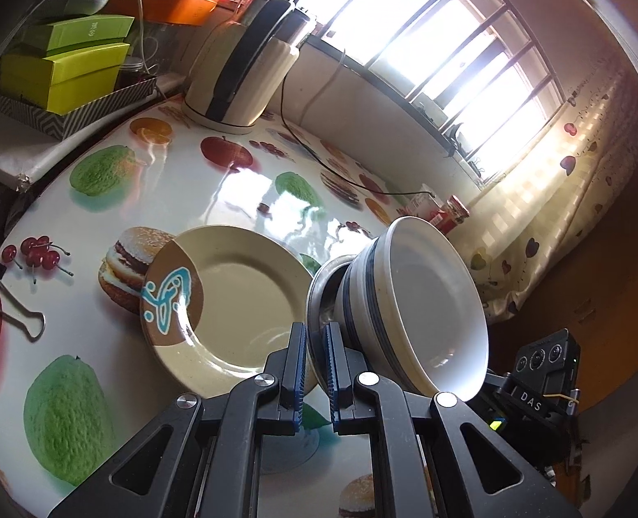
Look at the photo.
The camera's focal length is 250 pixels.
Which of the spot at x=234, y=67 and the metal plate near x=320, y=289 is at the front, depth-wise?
the metal plate near x=320, y=289
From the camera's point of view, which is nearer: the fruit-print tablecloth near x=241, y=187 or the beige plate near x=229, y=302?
the beige plate
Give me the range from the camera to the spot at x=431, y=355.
roughly 14.3 centimeters
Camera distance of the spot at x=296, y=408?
roughly 6.9 centimeters
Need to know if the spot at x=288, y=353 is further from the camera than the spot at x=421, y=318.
no
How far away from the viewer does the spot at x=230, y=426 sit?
roughly 5.3 centimeters
